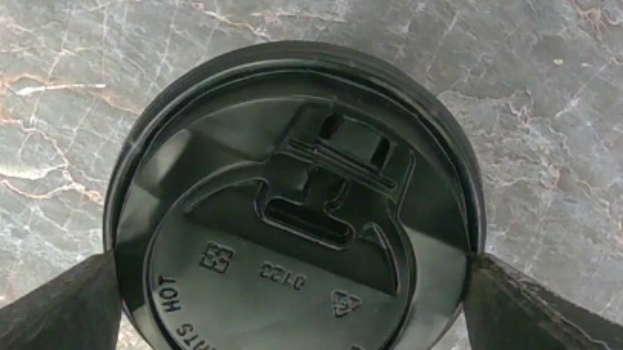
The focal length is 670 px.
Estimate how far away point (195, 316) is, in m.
0.148
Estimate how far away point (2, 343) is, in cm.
9.2
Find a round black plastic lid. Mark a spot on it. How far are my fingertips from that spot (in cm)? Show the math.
Where the fingertips would meet: at (290, 267), depth ≈ 15.0 cm
Round black plastic lid: at (298, 224), depth ≈ 14.0 cm
Forward = object depth − fingertip depth = 14.0 − 15.0 = -1.0 cm
Right of the fingertips ≈ 0.2 cm
Down from the fingertips ≈ -1.0 cm
Distance = √(forward² + right² + down²) = √((-1.0)² + 0.2² + (-1.0)²) = 1.4 cm
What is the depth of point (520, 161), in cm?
28.4
